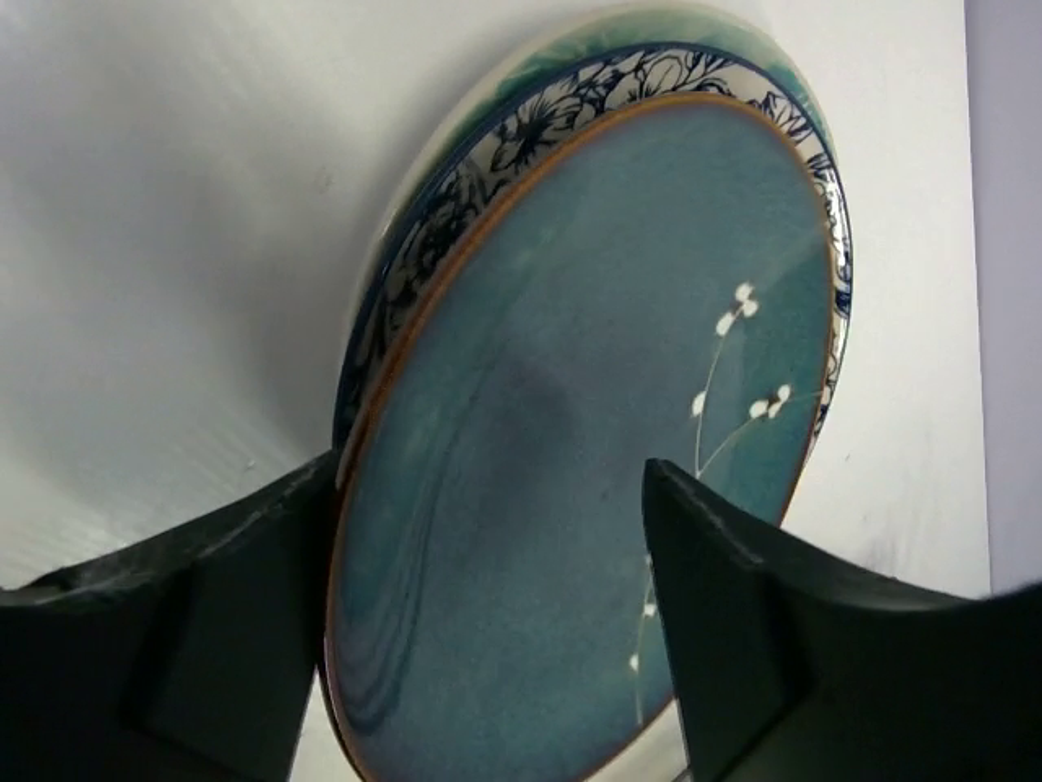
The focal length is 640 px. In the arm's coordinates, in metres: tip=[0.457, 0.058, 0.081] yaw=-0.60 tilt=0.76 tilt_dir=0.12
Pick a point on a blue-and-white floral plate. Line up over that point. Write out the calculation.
Blue-and-white floral plate: pixel (482, 170)
Where the gripper would land: (462, 443)
Gap right in the picture ≈ 0.013 m
Gap up in the picture ≈ 0.064 m
Picture right, in the arm's axes = (cos(yaw), sin(yaw)) = (cos(-0.60), sin(-0.60)) = (0.825, -0.565)
Picture up, in the arm's axes = (-sin(yaw), cos(yaw)) = (0.565, 0.825)
Move = gap right · picture right + gap up · picture up = 0.013 · (0.825, -0.565) + 0.064 · (0.565, 0.825) = (0.047, 0.045) m
New position = tip + move = (0.457, 0.058) + (0.047, 0.045) = (0.504, 0.103) m
Length of the move = √(0.047² + 0.045²) = 0.065 m
Lined up already (within 0.02 m)? 0.065 ≥ 0.02, so no
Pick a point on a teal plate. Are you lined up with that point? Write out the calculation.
Teal plate: pixel (586, 456)
Where the gripper would land: (462, 443)
Gap right in the picture ≈ 0.048 m
Gap up in the picture ≈ -0.023 m
Picture right, in the arm's axes = (cos(yaw), sin(yaw)) = (cos(-0.60), sin(-0.60)) = (0.825, -0.565)
Picture up, in the arm's axes = (-sin(yaw), cos(yaw)) = (0.565, 0.825)
Move = gap right · picture right + gap up · picture up = 0.048 · (0.825, -0.565) + (-0.023) · (0.565, 0.825) = (0.027, -0.046) m
New position = tip + move = (0.457, 0.058) + (0.027, -0.046) = (0.484, 0.012) m
Length of the move = √(0.027² + (-0.046)²) = 0.053 m
Lined up (within 0.02 m)? 0.053 ≥ 0.02, so no
